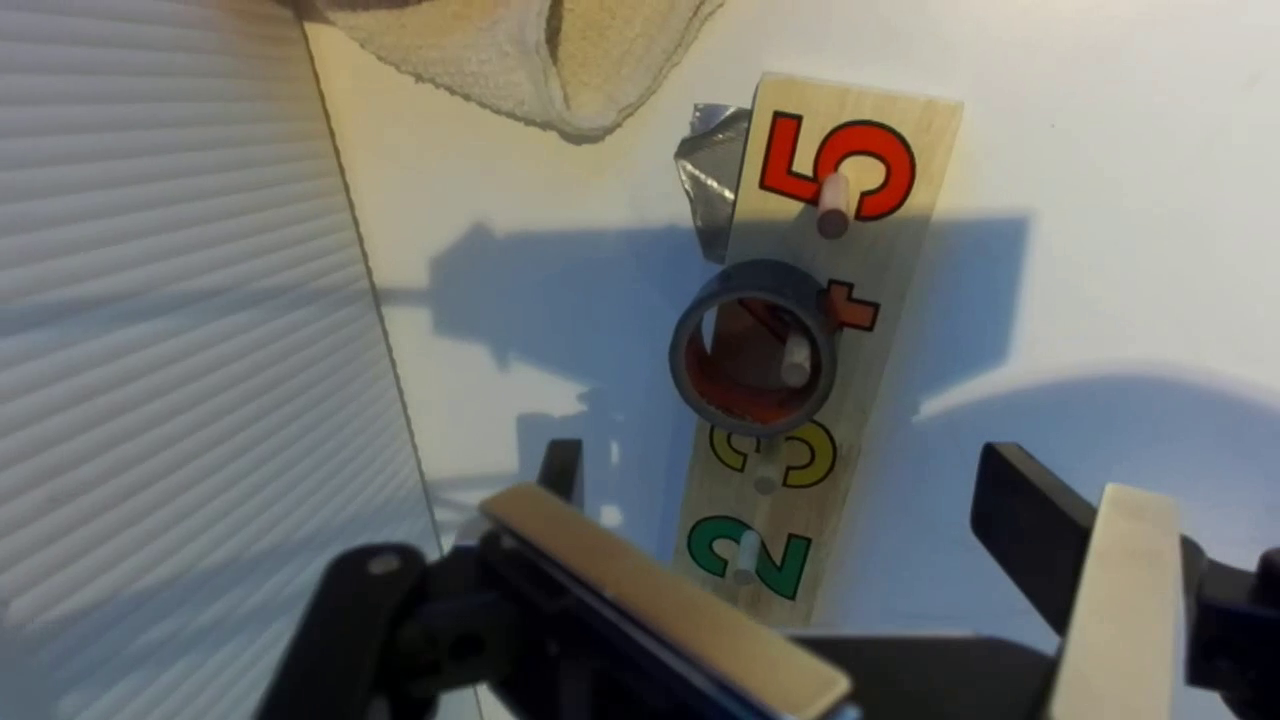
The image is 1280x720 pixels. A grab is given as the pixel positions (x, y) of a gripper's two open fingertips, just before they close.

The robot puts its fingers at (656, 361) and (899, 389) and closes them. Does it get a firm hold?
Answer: Yes

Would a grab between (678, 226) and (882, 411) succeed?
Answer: Yes

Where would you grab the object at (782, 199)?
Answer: [[651, 355], [935, 365]]

